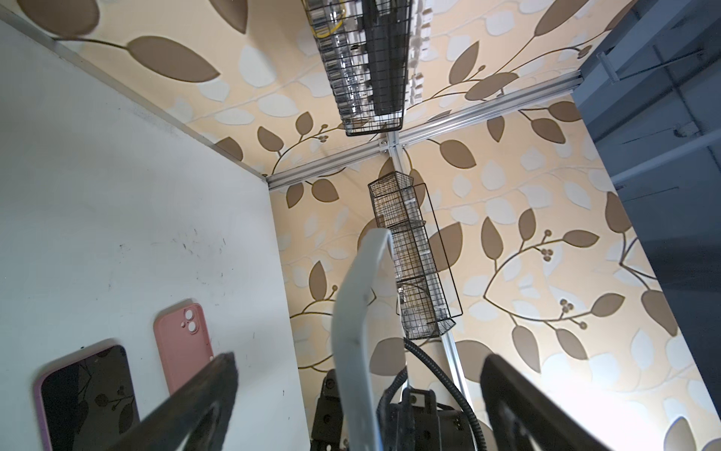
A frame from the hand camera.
### Can you tell me the distance from the gripper's fingers to the empty pink case at (183, 347)? Tell me briefly.
I estimate 39.7 cm.

